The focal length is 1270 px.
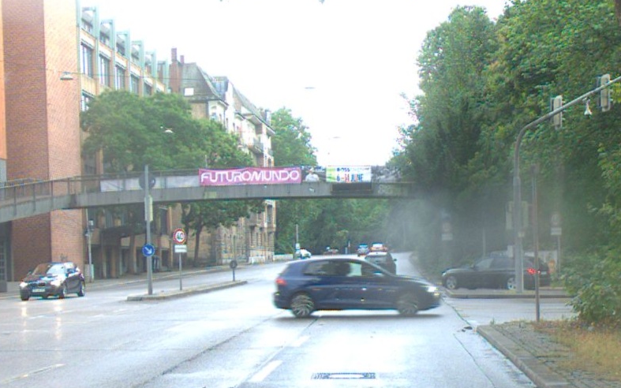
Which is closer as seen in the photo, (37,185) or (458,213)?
(458,213)

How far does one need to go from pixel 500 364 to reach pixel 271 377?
3.48 metres

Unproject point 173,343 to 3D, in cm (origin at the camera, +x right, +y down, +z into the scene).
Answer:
(-249, 261, 2337)

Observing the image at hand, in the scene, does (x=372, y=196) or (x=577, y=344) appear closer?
(x=577, y=344)

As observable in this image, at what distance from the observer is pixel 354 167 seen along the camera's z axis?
76.5 m

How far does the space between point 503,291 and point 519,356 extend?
27469 millimetres

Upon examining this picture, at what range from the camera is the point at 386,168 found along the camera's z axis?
7649cm

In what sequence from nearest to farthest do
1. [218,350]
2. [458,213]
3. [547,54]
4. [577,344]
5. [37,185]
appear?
[577,344], [218,350], [547,54], [458,213], [37,185]

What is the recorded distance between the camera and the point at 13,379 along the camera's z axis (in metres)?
16.6

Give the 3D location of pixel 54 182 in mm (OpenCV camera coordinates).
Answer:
(-15952, -636, 81177)

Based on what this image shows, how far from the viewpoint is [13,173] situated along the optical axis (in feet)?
265

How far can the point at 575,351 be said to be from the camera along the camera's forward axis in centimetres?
1752

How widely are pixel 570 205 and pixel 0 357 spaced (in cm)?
4564

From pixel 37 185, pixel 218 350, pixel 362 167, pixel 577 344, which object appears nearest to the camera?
pixel 577 344

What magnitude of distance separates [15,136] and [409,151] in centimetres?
2743

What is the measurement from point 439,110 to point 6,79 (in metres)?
27.8

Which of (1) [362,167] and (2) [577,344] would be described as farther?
(1) [362,167]

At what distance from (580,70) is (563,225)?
6585 mm

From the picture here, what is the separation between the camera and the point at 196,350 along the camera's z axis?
21.3 metres

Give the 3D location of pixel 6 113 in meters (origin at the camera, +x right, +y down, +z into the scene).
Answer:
(-17.57, -4.43, 75.56)

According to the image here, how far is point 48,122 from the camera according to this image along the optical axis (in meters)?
80.8

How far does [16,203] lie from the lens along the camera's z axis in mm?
68100

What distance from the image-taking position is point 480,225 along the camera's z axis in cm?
6128
